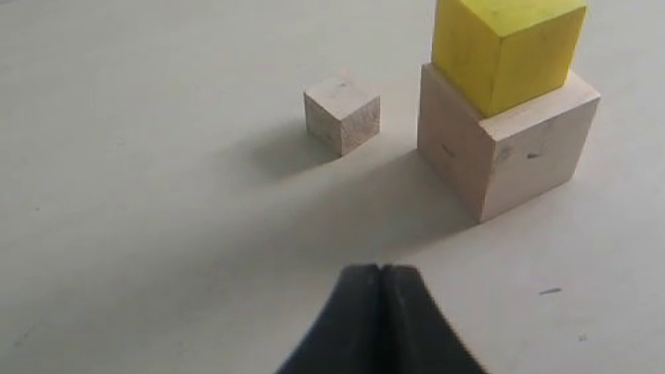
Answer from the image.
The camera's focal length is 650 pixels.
- Find the true width of the small wood cube located at [342, 113].
Options: 3.8 cm | 5.6 cm
- 5.6 cm
- The yellow cube located at [506, 20] and the small wood cube located at [342, 113]: which one is nearer to the camera?
Options: the yellow cube | the small wood cube
- the yellow cube
- Estimate the real-world distance between the yellow cube located at [506, 20] and the small wood cube located at [342, 113].
Options: 14.2 cm | 57.6 cm | 28.6 cm | 116.1 cm
- 14.2 cm
